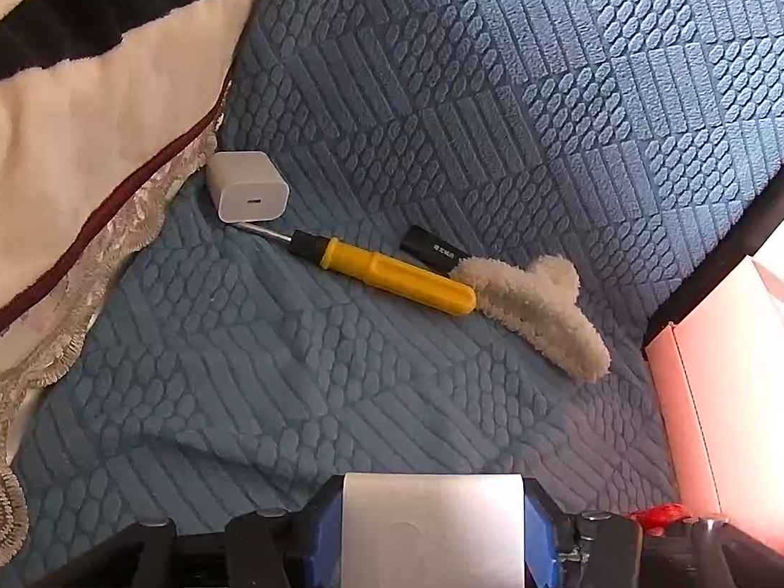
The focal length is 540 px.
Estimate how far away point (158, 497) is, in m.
0.203
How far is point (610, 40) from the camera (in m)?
0.271
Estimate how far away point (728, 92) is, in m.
0.281
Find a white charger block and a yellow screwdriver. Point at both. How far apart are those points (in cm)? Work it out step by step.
White charger block: pixel (247, 185), depth ≈ 29.5 cm
Yellow screwdriver: pixel (385, 272), depth ≈ 31.7 cm
Offset across the image ≈ 9.8 cm
Depth offset = 31.7 - 29.5 = 2.2 cm
Total distance = √(offset across the image² + depth offset²) = √(9.8² + 2.2²) = 10.0 cm
